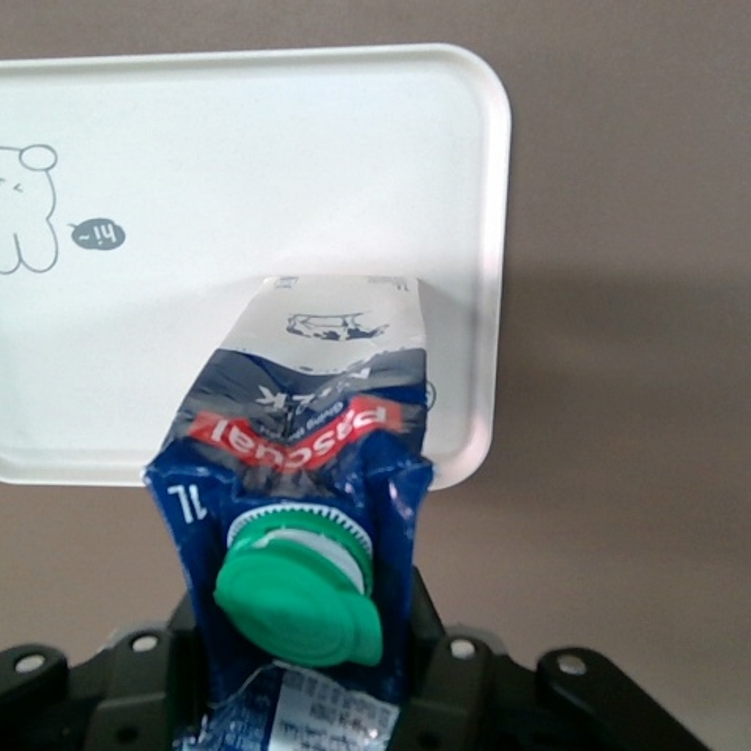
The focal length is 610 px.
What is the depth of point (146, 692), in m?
0.102
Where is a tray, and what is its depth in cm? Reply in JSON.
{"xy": [89, 212], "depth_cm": 30.5}
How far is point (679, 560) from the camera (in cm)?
35.8
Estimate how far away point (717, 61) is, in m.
0.263
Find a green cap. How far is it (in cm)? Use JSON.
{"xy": [294, 582], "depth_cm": 11.6}
